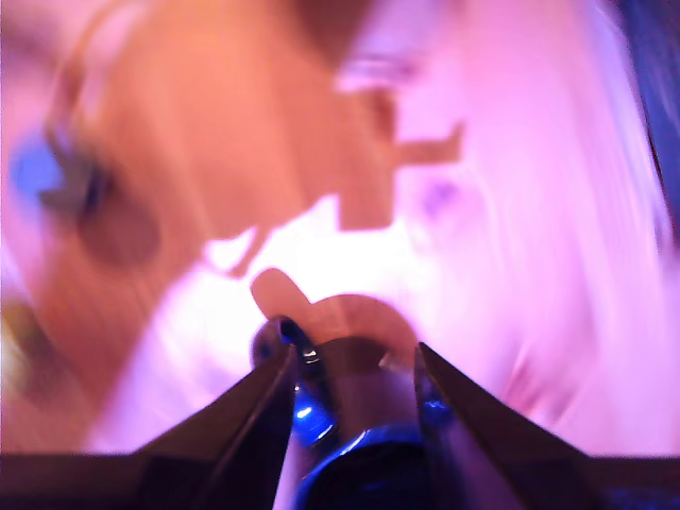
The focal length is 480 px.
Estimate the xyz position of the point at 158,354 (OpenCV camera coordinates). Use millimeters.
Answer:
(-100, 53, 259)

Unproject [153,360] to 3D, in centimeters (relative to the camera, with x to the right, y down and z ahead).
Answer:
(-10.3, 5.7, 25.9)

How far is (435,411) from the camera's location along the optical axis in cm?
10.7

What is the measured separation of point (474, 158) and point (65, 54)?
209 mm

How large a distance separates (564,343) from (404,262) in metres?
0.118

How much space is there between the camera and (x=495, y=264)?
284 millimetres

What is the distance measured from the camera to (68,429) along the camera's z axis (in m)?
0.259

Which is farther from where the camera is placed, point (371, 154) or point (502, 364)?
point (502, 364)

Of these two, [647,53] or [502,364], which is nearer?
[647,53]

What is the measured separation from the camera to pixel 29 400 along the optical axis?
25.2cm

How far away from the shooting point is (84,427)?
26.0cm

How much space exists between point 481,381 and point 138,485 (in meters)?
0.266

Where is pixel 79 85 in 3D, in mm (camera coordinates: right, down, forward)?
(-125, -79, 227)

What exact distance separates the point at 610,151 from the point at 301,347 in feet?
0.686

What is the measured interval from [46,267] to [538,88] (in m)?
0.272

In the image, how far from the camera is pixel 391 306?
0.275 meters

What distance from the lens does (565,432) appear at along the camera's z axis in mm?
311

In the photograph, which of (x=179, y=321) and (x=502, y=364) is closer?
(x=179, y=321)

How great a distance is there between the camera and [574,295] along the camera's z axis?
0.977 ft

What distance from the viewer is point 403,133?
0.258 m

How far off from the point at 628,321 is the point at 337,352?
18.8cm
